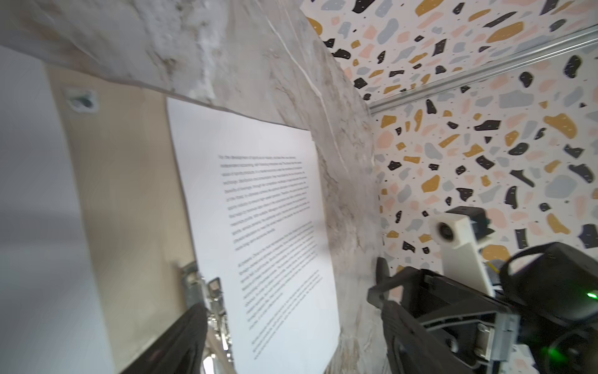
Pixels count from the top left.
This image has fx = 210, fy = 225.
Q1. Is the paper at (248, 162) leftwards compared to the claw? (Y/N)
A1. Y

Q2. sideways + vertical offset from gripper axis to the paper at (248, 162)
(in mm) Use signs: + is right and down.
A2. (-42, -25)

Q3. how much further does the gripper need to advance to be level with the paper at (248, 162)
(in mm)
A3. 131

